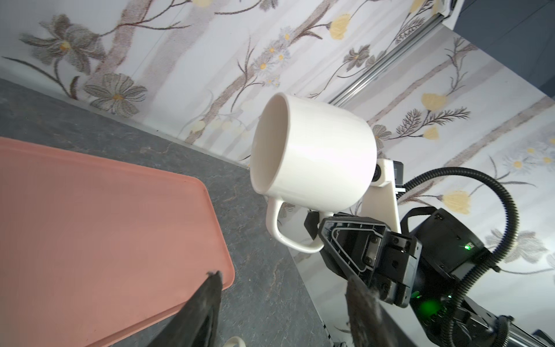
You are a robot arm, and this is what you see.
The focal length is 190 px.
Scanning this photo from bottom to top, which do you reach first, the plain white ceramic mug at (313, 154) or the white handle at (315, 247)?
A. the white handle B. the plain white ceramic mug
A
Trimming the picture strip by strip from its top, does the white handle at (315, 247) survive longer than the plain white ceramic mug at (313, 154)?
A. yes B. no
A
